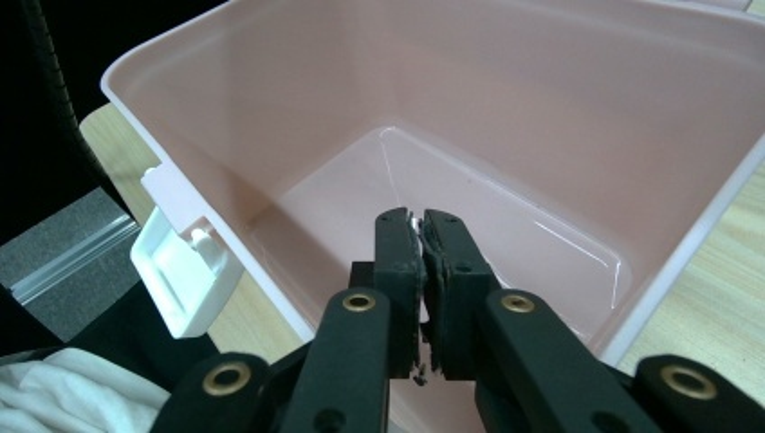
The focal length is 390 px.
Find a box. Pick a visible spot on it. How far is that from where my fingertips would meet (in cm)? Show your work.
Where the fingertips would meet: pixel (412, 238), depth: about 11.2 cm
Box: pixel (551, 118), depth: about 19.4 cm
Forward = object depth - fingertip depth = 19.4 - 11.2 = 8.2 cm
Right of the fingertips: about 7.5 cm
Down from the fingertips: about -5.5 cm
Distance = sqrt(forward^2 + right^2 + down^2) = sqrt(8.2^2 + 7.5^2 + (-5.5)^2) = 12.4 cm
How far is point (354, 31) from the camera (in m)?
0.243
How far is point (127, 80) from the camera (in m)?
0.176
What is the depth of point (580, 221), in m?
0.229
